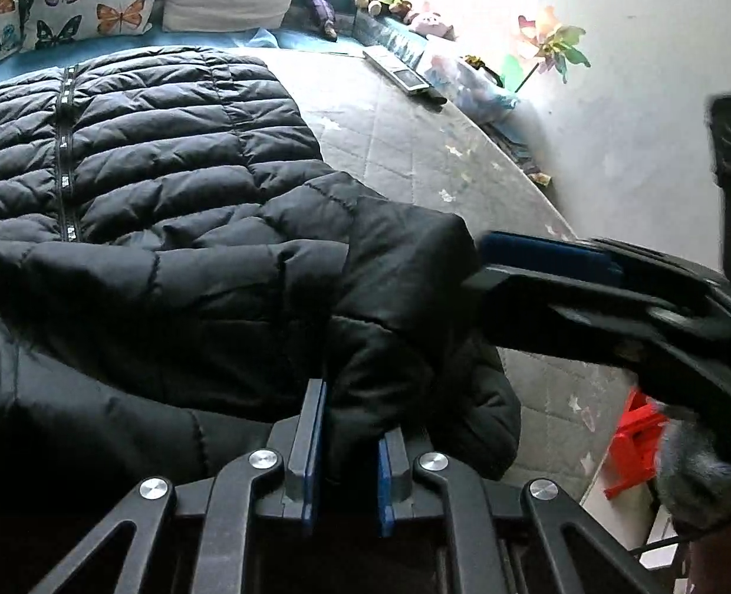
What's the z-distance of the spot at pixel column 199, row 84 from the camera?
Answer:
0.281 metres
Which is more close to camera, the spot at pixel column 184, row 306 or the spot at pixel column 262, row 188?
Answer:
The spot at pixel column 184, row 306
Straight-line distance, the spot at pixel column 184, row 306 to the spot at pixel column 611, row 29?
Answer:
1.695 metres
